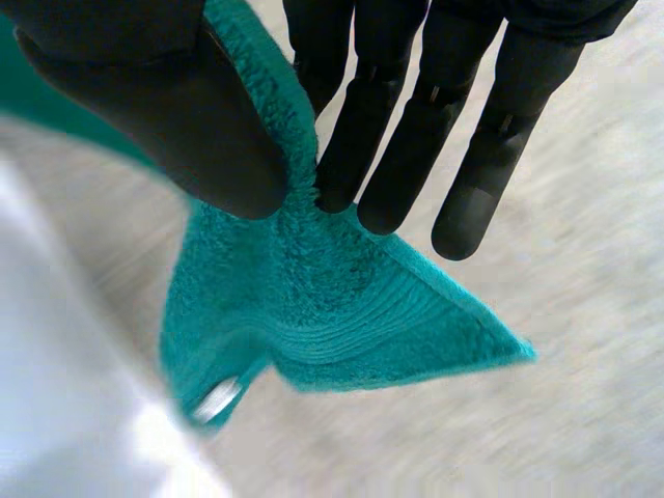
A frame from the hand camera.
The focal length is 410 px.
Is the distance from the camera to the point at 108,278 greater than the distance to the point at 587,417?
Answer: yes
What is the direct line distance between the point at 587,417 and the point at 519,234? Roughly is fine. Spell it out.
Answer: twenty-six centimetres
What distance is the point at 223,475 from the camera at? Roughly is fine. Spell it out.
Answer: fifty-eight centimetres
